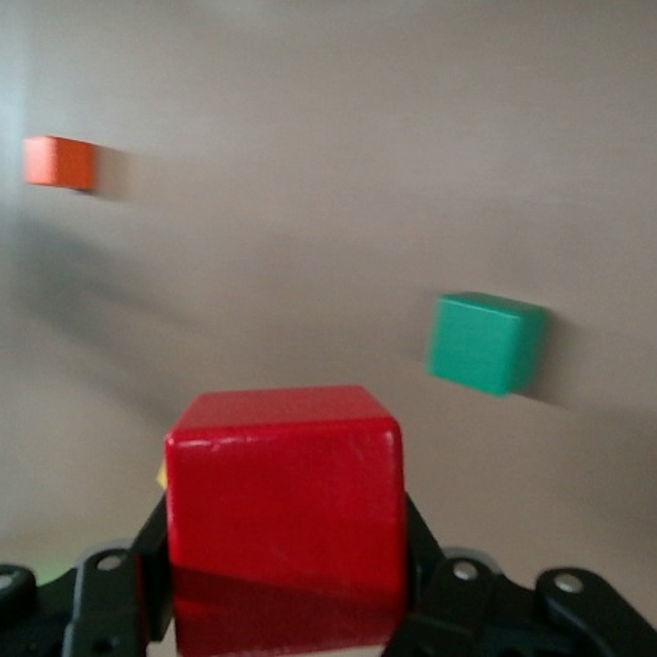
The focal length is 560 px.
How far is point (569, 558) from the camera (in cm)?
34.0
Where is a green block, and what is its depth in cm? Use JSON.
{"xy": [488, 338], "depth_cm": 30.8}
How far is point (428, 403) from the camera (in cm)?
38.9
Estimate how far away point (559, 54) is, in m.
0.32
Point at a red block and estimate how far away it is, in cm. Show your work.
Position in the image: (289, 498)
Edges: (170, 526), (405, 515)
Size in pixels = √((405 − 170)² + (526 − 515)²) = 235 px
Actual size ≈ 5.2 cm
Distance = focal length × actual size ÷ size in pixels = 560 × 5.2 ÷ 235 = 12.4 cm
